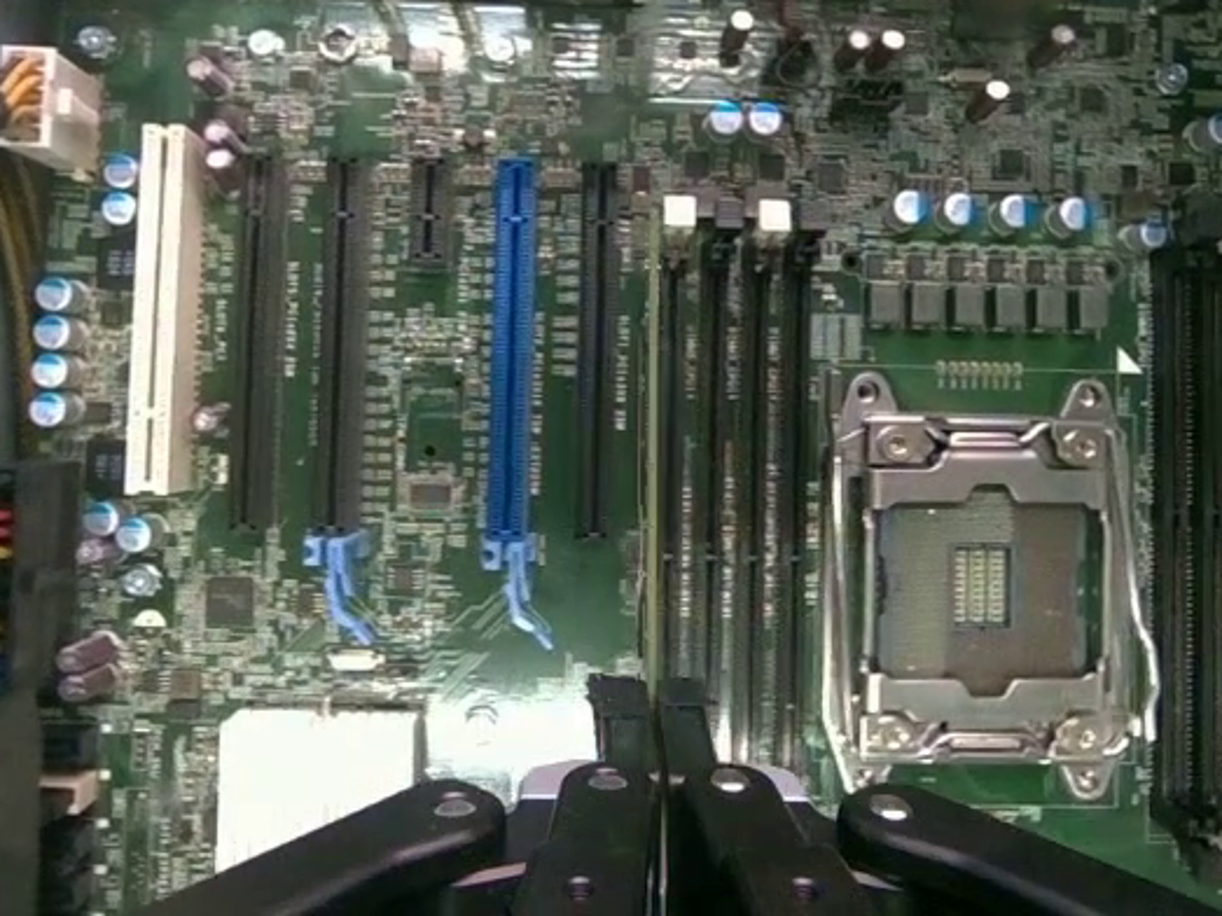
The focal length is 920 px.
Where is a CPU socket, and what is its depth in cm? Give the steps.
Pixel: (984, 636)
Edge pixels: (984, 761), (999, 418)
Span in pixels = √((999 − 984)² + (761 − 418)²) = 343 px
Real span ≈ 8.3 cm
Depth = focal length × real span / span in pixels = 920 × 8.3 / 343 = 22.3 cm
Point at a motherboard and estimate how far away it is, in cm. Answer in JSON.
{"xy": [510, 354], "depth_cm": 21.8}
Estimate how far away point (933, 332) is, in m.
0.228
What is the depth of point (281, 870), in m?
0.080
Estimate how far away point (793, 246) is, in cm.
22.0
